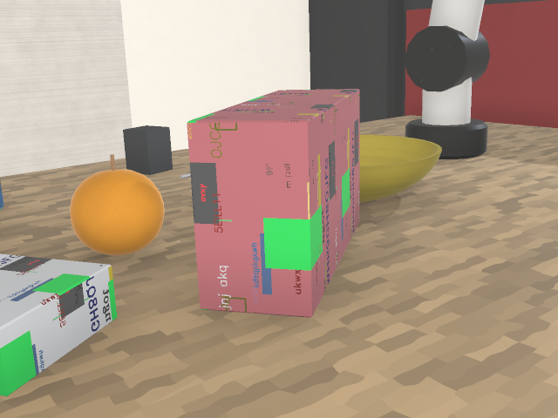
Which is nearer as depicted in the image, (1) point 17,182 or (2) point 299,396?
(2) point 299,396

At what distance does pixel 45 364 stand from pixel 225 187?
11.2cm

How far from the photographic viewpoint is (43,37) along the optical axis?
5.208ft

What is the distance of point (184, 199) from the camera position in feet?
1.863

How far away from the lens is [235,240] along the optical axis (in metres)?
0.320

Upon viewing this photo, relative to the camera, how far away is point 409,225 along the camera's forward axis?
0.468 m

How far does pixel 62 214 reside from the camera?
20.99 inches

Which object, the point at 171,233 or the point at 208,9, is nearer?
the point at 171,233

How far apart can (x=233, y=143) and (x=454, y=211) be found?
0.826 feet

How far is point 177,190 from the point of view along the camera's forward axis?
23.82 inches

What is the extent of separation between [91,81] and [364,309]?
59.10 inches

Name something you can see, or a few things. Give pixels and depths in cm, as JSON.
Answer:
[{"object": "block", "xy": [147, 149], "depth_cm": 67.0}]

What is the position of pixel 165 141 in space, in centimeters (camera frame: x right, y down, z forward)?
(-12.0, -7.1, 68.9)

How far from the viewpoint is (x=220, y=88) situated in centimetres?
399.6

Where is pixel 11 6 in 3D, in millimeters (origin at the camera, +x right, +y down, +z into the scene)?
(-627, -476, 1531)

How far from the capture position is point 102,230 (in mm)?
398

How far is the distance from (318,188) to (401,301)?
73mm
